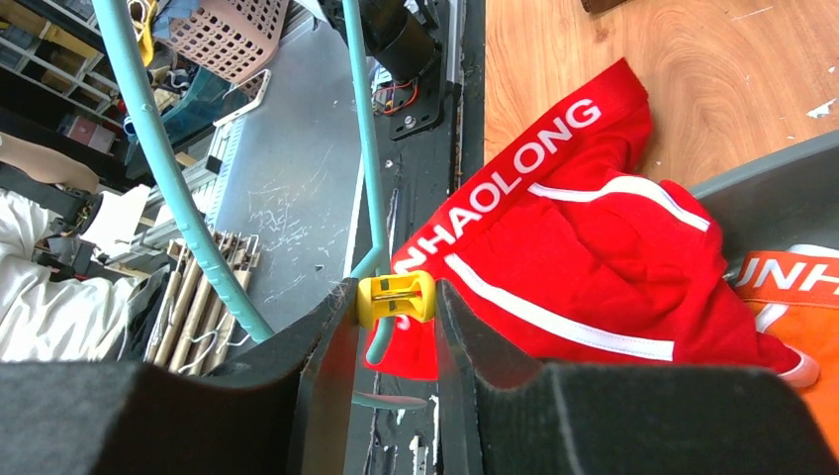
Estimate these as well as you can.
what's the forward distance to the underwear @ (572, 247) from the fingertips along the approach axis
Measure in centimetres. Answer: 6.1
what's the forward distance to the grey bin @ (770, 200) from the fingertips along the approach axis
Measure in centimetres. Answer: 7.0
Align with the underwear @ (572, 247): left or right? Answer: right
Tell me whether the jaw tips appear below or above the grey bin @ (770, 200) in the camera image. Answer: below
